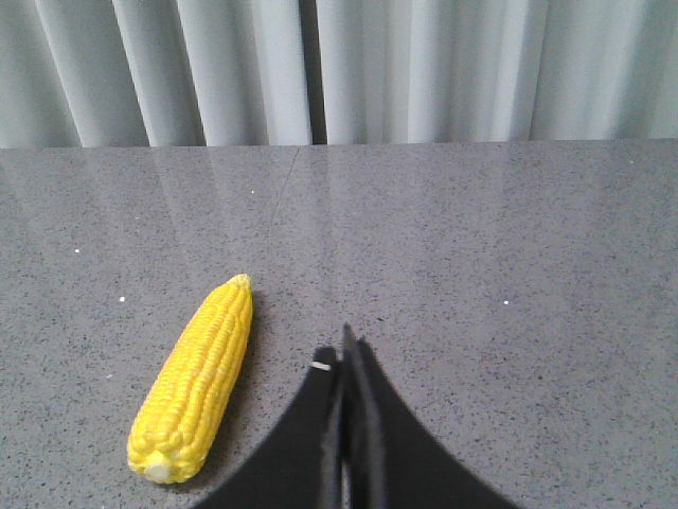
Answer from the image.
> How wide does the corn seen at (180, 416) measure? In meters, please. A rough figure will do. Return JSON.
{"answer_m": 0.04}
